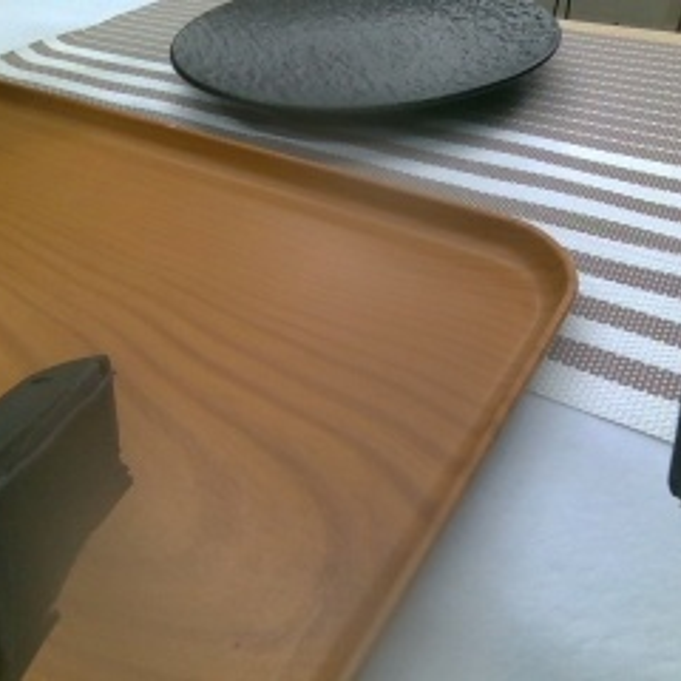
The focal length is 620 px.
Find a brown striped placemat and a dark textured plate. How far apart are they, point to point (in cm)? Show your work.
Brown striped placemat: pixel (631, 151), depth ≈ 26.4 cm
Dark textured plate: pixel (302, 55), depth ≈ 34.2 cm
Difference in the image plane ≈ 16.5 cm
Depth difference = 34.2 - 26.4 = 7.8 cm
Distance = sqrt(difference in the image plane^2 + depth difference^2) = sqrt(16.5^2 + 7.8^2) = 18.3 cm
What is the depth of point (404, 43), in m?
0.344
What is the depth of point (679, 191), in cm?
24.0
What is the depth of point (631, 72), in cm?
32.3
